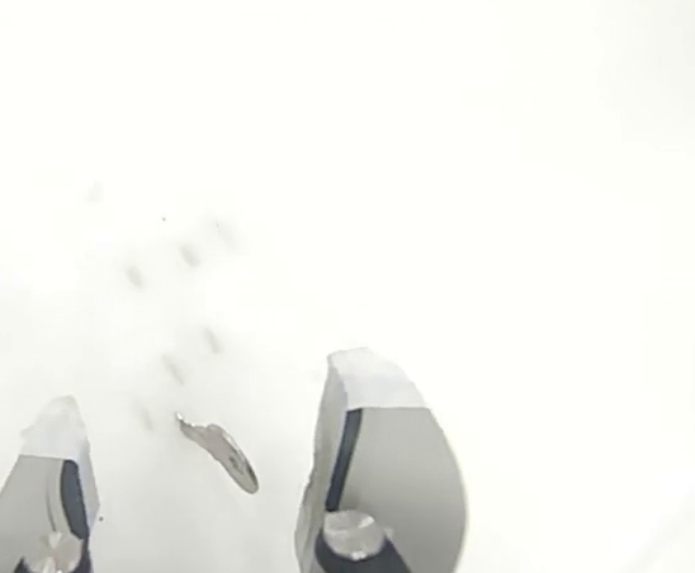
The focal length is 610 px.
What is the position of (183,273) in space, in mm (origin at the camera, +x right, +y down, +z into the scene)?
(-47, -6, 179)

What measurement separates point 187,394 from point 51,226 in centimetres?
6.7

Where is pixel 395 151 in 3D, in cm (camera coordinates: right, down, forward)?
(1.5, -4.4, 22.1)

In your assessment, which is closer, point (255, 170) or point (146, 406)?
point (146, 406)

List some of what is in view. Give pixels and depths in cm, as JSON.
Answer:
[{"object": "key", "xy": [220, 453], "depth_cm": 16.0}]

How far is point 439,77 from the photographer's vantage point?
9.46 inches

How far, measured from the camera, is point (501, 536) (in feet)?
0.577

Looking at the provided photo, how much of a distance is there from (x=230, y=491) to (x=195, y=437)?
1.7 cm

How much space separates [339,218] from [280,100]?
0.047m

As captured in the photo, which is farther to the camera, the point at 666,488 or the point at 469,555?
the point at 666,488

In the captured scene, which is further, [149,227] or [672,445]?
[672,445]

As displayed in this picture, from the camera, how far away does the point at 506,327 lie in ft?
0.671

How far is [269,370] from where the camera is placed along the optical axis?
17.5cm

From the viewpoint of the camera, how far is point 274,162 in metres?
0.205

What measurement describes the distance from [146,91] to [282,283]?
0.263 ft

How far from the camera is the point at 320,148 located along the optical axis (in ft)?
0.697

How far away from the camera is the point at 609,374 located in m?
0.209

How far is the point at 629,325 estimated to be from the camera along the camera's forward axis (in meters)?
0.219
